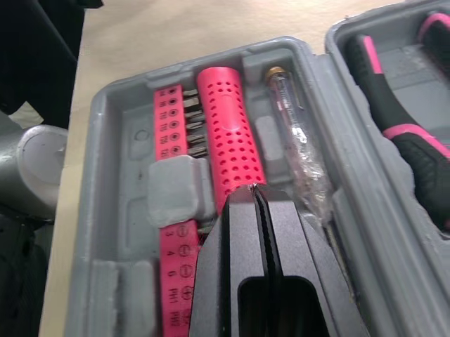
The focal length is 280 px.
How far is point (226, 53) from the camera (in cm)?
15.1
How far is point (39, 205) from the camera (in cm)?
23.8
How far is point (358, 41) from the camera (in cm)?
14.2
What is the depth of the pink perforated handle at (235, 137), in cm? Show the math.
Actual size ~ 2.2 cm
Edges: (207, 141), (252, 135)
Apparent size = sqrt((252 - 207)**2 + (141 - 135)**2) = 45 px
Depth = focal length * actual size / apparent size = 280 * 2.2 / 45 = 13.7 cm
